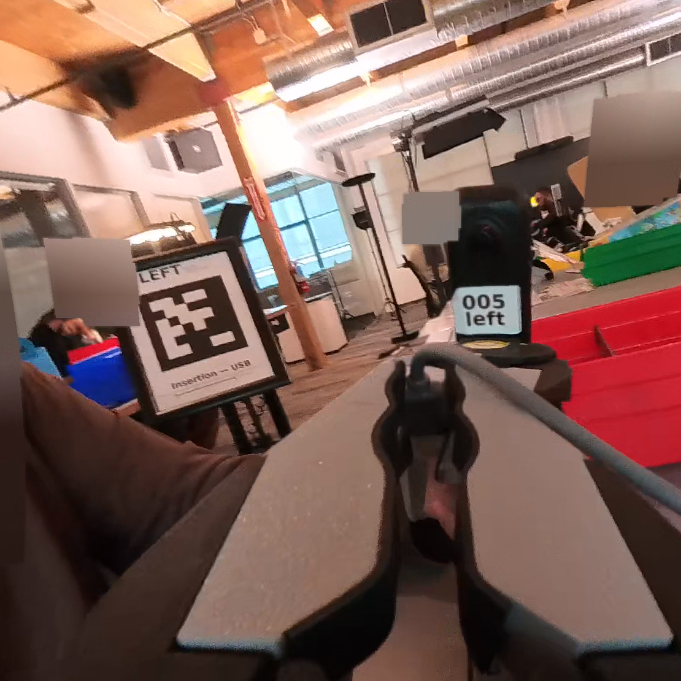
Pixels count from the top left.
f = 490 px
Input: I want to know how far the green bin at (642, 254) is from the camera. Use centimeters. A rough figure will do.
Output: It's about 116 centimeters away.
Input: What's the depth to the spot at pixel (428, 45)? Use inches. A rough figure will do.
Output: About 181 inches.
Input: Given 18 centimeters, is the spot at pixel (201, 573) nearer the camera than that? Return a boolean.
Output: true
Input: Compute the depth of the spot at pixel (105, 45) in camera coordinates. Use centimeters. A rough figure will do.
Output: Around 498 centimeters.
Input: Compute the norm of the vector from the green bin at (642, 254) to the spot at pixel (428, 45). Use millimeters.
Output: That's roughly 4122 millimeters.
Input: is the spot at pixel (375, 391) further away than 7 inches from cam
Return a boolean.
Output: false
